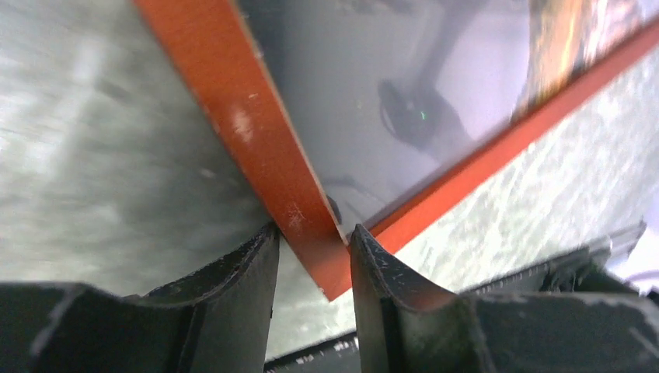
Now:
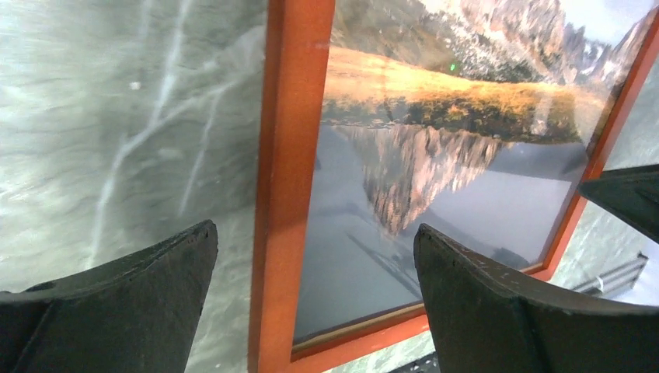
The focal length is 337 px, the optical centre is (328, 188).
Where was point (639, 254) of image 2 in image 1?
[641, 220]
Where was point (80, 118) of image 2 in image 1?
out of view
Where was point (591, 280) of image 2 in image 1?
[603, 239]
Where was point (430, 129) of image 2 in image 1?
out of view
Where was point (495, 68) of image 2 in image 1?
out of view
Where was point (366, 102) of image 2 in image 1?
out of view
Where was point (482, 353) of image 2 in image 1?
on the gripper
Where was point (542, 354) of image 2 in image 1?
on the gripper
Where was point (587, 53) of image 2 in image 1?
out of view
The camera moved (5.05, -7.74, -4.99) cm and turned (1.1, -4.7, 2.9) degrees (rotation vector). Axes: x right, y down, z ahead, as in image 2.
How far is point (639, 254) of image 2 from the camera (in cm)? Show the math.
Same point in image 1: (641, 220)
Lens distortion: small
Corrected for the turn = (641, 220) rotated by (-1.1, 4.7, -2.9) degrees = (699, 212)
Shift in x = 699 - 639 = 60 px
Pixels from centre = 699 - 328 = 371 px
Depth = (focal length · move right - pixels from centre · move ahead) / shift = (337 · 5.05 - 371 · (-4.99)) / 60 = (1701.85 - (-1851.29)) / 60 = 3553.14 / 60 = 59.2 cm
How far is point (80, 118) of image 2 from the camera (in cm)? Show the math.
Same point in image 1: out of view, so can't triangulate
Depth ≈ 12.1 cm
